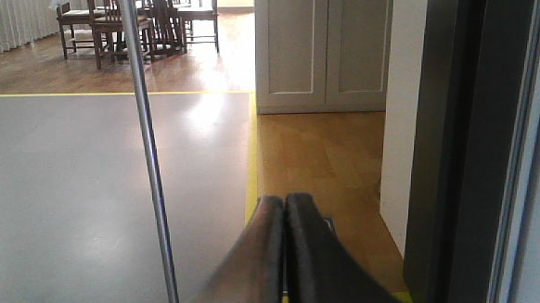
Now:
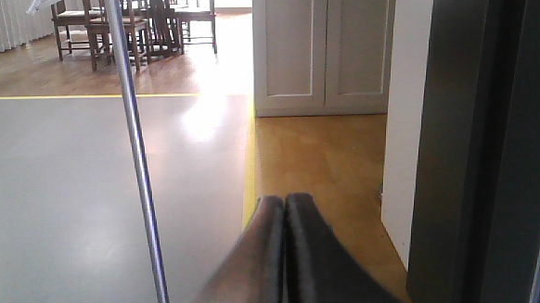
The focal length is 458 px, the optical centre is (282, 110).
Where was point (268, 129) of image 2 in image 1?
[270, 126]
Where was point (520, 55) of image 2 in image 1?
[483, 42]
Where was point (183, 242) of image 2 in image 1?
[187, 233]
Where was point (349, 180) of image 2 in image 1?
[349, 175]
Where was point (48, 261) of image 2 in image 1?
[57, 251]
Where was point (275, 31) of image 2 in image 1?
[276, 30]
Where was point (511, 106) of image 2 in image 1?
[477, 86]
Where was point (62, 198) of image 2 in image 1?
[70, 192]
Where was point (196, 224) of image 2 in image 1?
[200, 217]
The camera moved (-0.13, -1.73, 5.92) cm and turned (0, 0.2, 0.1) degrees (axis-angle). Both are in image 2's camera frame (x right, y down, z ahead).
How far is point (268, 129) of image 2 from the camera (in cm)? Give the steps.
Match in image 1: (270, 126)
Lens distortion: small
Without the rotation = (270, 126) rotated by (0, -0.2, -0.1) degrees = (268, 126)
Shift in y = 126 − 129 = -3 px, too small to triangulate
Depth ≈ 306.3 cm
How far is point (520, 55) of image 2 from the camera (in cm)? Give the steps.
Match in image 1: (483, 42)
Lens distortion: small
Without the rotation = (483, 42) rotated by (0, -0.2, -0.1) degrees = (481, 42)
Shift in x = 481 − 520 = -39 px
Pixels from centre = 481 − 282 = 199 px
Depth = (focal length × move right − pixels from centre × move ahead) ÷ shift = (458 × (-0.13) − 199 × 5.92) ÷ (-39) = (-59.54 − 1178.08) ÷ (-39) = -1237.62 ÷ (-39) = 31.7 cm
